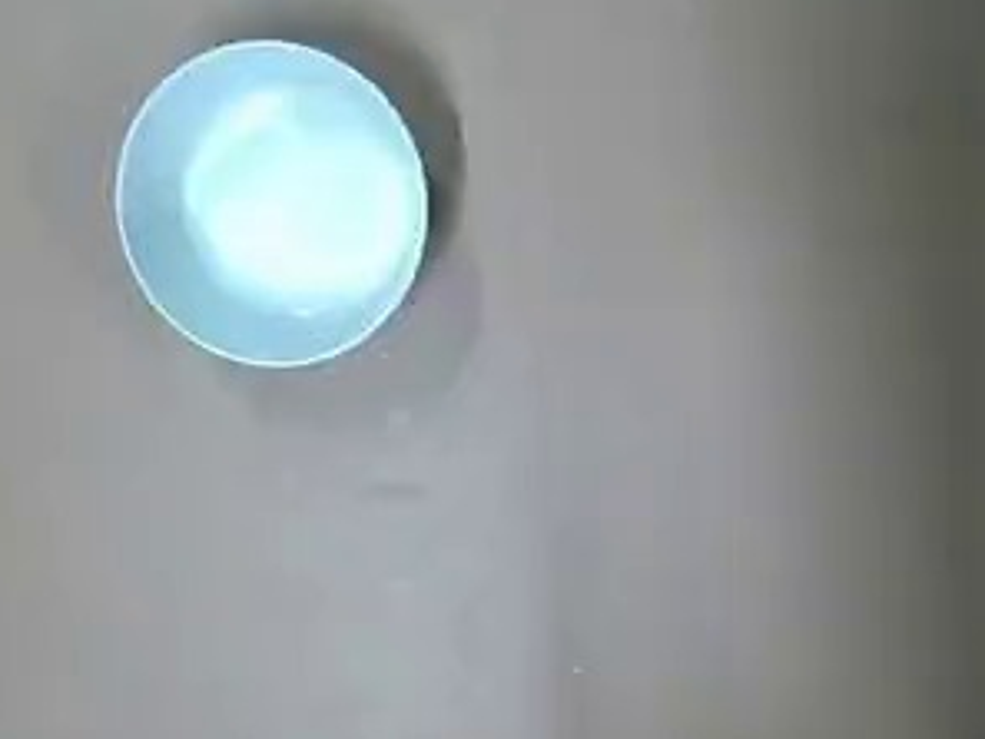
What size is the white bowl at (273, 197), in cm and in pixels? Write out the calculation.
Real span ≈ 12.3 cm
Opposite edges: (271, 41), (271, 366)
Span in pixels = 366 - 41 = 325 px
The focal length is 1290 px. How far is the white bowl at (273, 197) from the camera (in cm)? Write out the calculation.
Distance = focal length × real span / span in pixels = 1290 × 12.3 / 325 = 48.8 cm
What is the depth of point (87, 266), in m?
0.54
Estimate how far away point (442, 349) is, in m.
0.53
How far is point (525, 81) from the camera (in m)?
0.50
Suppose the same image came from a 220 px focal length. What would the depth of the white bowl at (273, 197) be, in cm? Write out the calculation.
Distance = focal length × real span / span in pixels = 220 × 12.3 / 325 = 8.3 cm
